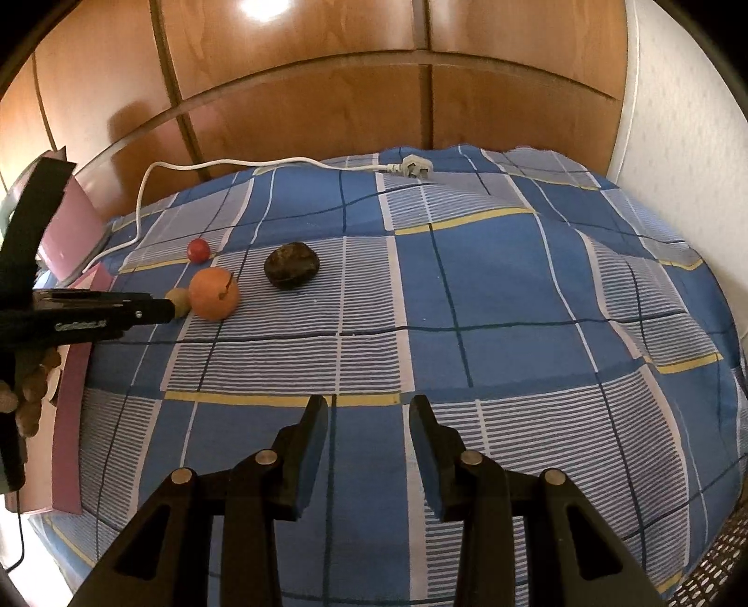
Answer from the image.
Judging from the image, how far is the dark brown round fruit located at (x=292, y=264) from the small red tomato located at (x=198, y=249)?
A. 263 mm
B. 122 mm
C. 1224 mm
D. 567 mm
B.
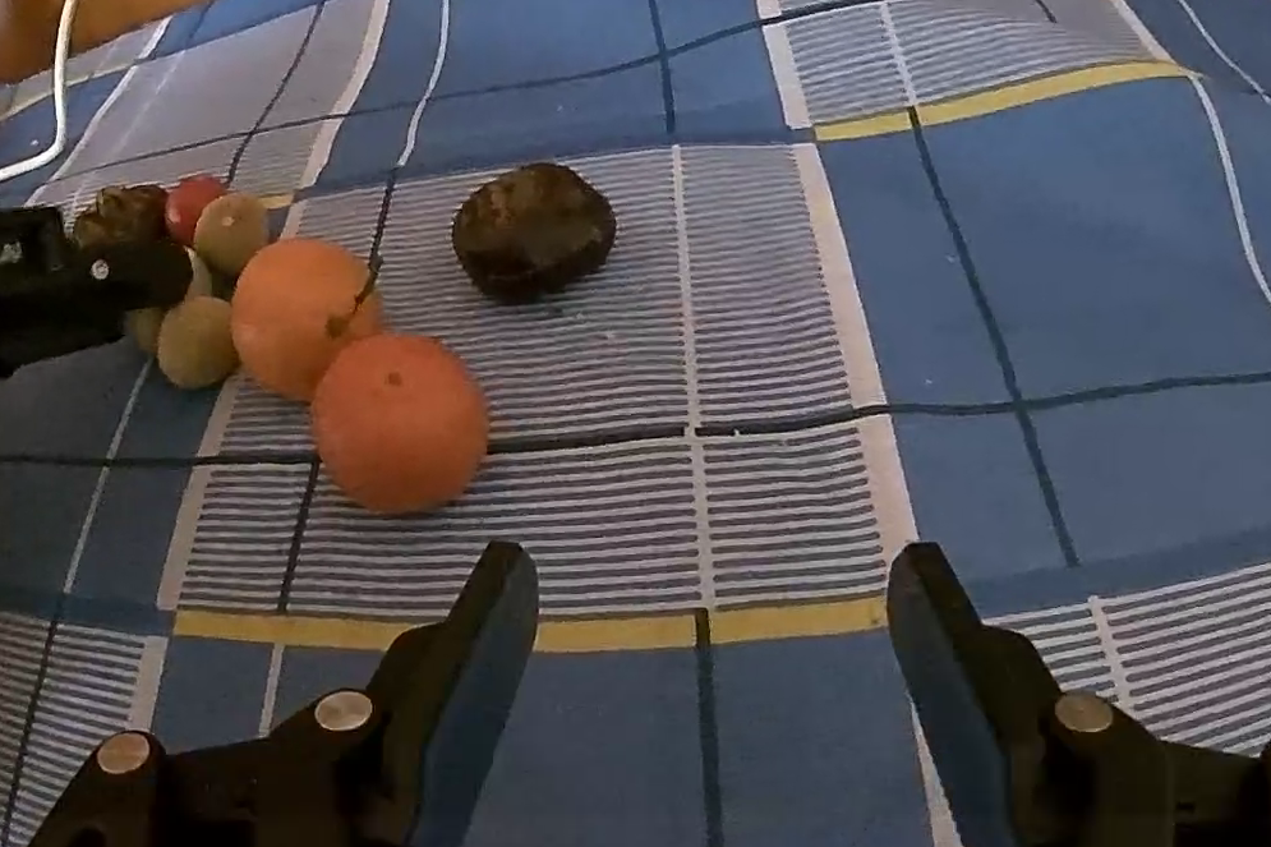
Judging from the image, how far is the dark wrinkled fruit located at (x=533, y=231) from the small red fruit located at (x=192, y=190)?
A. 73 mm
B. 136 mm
B.
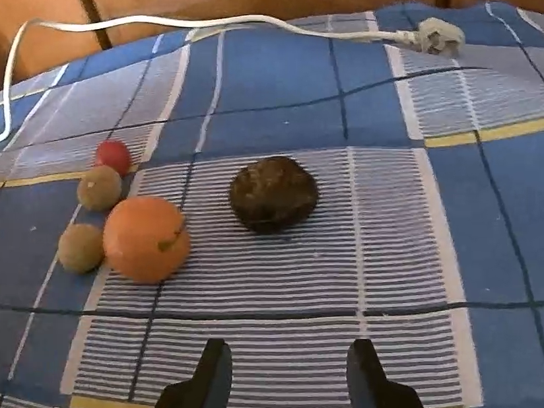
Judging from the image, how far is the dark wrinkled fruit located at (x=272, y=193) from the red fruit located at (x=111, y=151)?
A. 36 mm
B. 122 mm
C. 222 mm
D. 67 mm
B.
